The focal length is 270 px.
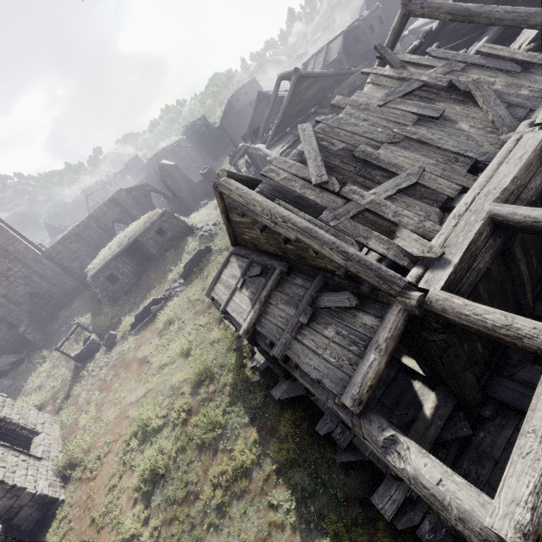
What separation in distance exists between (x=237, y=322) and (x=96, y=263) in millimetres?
18594

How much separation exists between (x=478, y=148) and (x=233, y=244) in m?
8.72

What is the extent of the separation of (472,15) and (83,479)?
71.4 ft

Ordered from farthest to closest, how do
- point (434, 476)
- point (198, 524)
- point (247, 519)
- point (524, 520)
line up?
point (198, 524)
point (247, 519)
point (434, 476)
point (524, 520)

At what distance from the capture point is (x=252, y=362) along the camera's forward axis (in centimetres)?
1119

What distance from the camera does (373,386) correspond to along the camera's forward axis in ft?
15.9

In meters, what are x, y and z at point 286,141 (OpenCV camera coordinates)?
(1.09, -8.95, 18.78)

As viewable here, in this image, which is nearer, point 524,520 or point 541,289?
point 524,520

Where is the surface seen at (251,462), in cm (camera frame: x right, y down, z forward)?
(-57, 575, 812)

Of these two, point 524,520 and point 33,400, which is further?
point 33,400

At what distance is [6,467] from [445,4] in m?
22.4

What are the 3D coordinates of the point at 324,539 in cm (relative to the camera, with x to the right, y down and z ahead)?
(121, 602, 609)

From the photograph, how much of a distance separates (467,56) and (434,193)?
498cm

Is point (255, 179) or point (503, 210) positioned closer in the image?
point (503, 210)

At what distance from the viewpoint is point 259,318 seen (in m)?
8.24

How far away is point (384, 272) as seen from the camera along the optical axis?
517 cm

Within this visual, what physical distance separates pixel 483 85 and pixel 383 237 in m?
5.04

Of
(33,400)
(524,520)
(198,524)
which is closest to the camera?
(524,520)

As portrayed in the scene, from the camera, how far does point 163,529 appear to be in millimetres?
8078

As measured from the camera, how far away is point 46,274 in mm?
25812

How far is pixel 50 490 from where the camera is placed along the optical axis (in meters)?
10.8

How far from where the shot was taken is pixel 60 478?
11.7 m

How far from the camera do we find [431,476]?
373cm
